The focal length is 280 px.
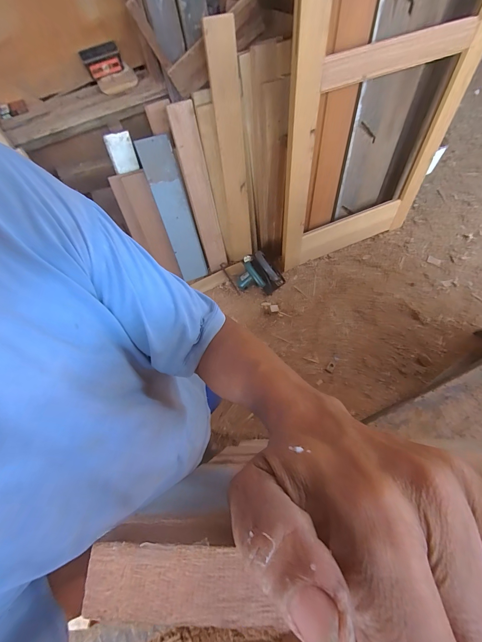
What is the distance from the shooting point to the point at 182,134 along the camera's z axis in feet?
3.64

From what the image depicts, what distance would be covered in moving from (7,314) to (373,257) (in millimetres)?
1742

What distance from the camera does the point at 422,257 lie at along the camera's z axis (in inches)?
64.01

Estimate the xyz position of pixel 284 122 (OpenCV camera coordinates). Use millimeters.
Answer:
(181, -825, 1140)

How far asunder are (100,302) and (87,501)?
0.661 ft

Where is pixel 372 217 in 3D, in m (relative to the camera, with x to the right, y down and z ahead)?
(0.731, -0.574, 1.529)

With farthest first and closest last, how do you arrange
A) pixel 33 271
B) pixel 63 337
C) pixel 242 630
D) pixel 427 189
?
pixel 427 189
pixel 242 630
pixel 63 337
pixel 33 271

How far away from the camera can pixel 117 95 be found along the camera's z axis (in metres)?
1.04

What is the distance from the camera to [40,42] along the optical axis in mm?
897

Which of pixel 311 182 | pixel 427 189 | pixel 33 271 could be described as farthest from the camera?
pixel 427 189

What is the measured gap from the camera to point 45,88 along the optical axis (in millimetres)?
987

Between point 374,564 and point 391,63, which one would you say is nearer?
point 374,564

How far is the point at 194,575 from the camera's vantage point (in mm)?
106

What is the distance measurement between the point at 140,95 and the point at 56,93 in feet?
0.97

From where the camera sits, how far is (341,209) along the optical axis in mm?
1516

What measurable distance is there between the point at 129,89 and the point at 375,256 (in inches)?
56.22

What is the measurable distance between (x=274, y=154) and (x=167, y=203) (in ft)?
1.76

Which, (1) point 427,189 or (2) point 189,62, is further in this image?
(1) point 427,189

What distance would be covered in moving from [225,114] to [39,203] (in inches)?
44.39

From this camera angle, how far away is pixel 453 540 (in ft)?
0.29

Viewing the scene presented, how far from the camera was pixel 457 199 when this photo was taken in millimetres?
1797

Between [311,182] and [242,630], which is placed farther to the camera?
[311,182]

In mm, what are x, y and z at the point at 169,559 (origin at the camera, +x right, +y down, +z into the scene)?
(-28, 94, 108)
